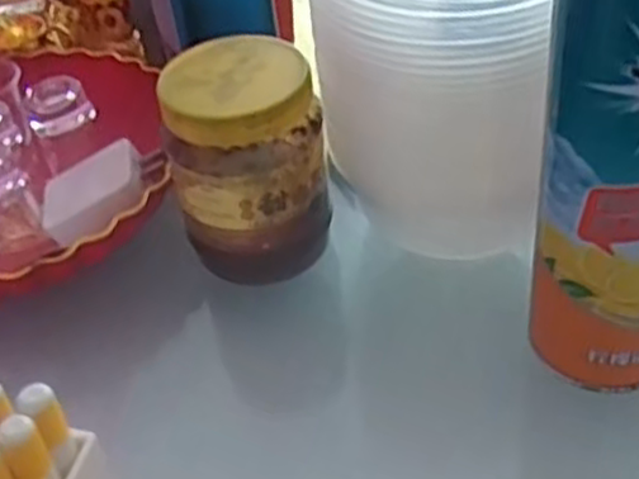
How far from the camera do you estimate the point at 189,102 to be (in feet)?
1.28

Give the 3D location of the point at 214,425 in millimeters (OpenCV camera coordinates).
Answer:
(-61, 108, 519)

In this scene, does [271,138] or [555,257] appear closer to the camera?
[555,257]

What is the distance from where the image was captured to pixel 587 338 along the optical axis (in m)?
0.36

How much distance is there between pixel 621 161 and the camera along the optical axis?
30.0 centimetres

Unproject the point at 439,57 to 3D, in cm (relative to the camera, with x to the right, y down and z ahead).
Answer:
(5.0, -7.5, 36.9)

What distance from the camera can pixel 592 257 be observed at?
1.091 feet

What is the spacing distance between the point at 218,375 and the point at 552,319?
21.4cm

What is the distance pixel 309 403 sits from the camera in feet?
1.72

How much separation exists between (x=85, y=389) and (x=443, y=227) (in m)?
0.22

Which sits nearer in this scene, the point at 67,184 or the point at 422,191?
the point at 422,191

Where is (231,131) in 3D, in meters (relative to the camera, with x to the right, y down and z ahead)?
(-0.038, -0.047, 0.389)

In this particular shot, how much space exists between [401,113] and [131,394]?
0.23 meters

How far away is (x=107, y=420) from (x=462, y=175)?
9.60 inches

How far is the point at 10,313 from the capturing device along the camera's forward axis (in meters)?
0.45

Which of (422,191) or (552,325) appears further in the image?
(422,191)

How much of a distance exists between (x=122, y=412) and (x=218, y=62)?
207 mm

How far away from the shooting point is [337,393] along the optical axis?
1.715 feet

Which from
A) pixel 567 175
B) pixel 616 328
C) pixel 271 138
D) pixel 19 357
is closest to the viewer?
pixel 567 175

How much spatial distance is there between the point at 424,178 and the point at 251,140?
0.08 metres

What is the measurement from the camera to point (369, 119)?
1.319 ft

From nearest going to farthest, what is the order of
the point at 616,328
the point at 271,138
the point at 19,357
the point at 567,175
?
the point at 567,175 < the point at 616,328 < the point at 271,138 < the point at 19,357

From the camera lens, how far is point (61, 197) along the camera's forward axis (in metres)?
0.48
